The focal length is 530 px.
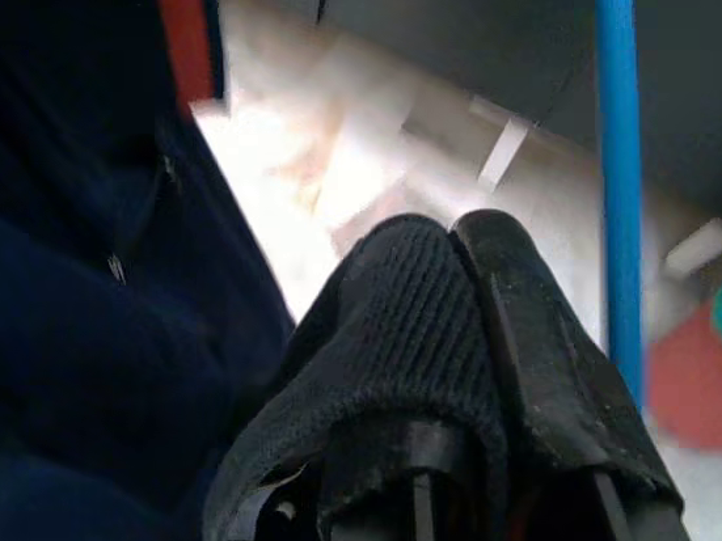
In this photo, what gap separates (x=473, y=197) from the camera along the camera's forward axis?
3.180 ft

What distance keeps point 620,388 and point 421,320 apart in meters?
0.03

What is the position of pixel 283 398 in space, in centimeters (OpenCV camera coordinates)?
(-0.9, 1.6, 6.5)

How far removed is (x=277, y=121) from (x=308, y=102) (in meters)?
0.08

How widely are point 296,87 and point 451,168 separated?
1.118 feet

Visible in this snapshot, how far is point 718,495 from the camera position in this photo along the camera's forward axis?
783 millimetres

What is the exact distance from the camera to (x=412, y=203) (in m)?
0.94

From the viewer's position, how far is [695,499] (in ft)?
2.54

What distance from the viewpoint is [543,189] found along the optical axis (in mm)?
1010

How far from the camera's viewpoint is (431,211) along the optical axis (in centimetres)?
93.7

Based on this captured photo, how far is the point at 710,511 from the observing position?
0.77m

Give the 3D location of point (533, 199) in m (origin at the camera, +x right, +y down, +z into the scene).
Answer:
(0.324, -0.132, 0.992)

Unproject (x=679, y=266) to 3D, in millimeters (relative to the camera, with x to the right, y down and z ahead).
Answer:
(564, -7, 933)

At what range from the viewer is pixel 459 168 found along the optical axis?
1.00 metres

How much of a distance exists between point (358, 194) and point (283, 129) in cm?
19.4

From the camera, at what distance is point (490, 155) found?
0.93m
